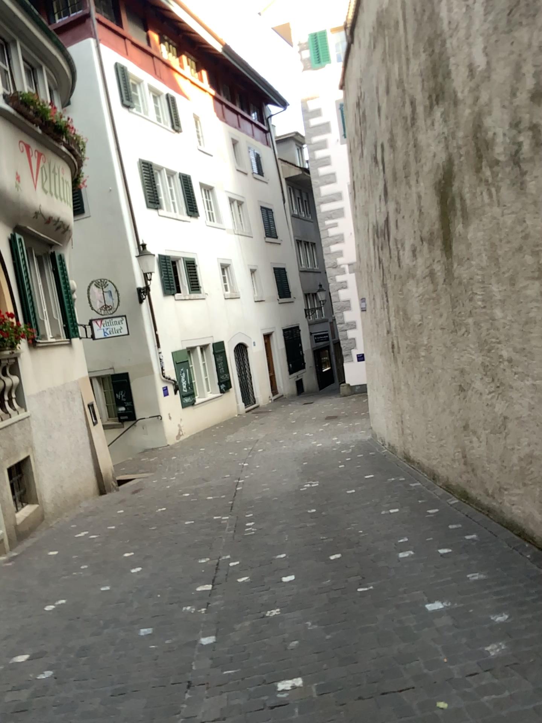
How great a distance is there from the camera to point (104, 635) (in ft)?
12.2

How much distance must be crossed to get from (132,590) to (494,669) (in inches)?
114

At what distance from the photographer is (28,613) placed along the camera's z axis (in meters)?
4.35

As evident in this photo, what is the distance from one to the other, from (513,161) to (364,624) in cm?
275

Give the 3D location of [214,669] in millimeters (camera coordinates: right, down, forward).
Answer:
(-279, 1594, 3023)

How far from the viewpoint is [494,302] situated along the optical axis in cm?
413

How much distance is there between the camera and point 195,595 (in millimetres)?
4242

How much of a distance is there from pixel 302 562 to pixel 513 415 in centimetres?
190

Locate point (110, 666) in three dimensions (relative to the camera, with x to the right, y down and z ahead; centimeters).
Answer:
(-87, 171, 327)

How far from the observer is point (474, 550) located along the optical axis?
411 cm

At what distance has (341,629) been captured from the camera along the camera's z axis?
3.22m

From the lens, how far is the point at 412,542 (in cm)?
453

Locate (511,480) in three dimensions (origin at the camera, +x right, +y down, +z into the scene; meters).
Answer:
(1.71, 0.89, 4.23)

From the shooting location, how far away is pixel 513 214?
141 inches

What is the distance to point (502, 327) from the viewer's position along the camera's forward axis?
4.10m
